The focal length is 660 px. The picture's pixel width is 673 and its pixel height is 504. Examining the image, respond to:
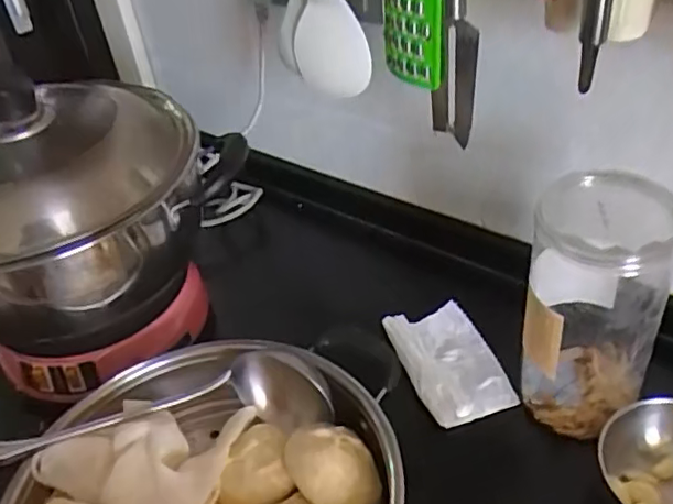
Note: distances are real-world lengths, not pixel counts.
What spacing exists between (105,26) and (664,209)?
35.36 inches

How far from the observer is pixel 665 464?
49.2 cm

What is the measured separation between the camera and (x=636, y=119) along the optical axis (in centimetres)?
52.3

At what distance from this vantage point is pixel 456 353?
0.62 meters

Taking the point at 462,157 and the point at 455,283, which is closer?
the point at 462,157

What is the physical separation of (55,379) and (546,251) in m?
0.45

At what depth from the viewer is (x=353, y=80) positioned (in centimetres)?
64.9

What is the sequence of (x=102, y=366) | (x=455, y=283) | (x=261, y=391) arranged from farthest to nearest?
(x=455, y=283) → (x=102, y=366) → (x=261, y=391)

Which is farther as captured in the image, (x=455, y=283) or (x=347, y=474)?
(x=455, y=283)

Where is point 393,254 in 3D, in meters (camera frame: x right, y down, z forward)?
(0.070, 0.003, 0.802)

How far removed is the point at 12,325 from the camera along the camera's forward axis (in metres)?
0.55

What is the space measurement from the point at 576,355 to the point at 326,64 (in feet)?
1.16

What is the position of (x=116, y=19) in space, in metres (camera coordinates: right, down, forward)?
(-0.332, -0.352, 1.016)

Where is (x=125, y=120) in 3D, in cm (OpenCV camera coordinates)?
(-20.0, -12.4, 63.6)

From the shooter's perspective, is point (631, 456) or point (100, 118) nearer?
point (631, 456)

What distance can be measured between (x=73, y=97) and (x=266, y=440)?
0.36 metres

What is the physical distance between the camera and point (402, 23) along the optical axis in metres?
0.50

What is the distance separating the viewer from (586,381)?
1.840 ft

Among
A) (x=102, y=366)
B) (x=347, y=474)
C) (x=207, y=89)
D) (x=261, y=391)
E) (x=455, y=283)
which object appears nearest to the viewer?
(x=347, y=474)

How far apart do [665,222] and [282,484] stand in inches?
12.86

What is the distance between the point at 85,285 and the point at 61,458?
0.479ft

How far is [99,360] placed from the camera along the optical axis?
0.61 meters

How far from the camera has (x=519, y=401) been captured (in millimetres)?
576
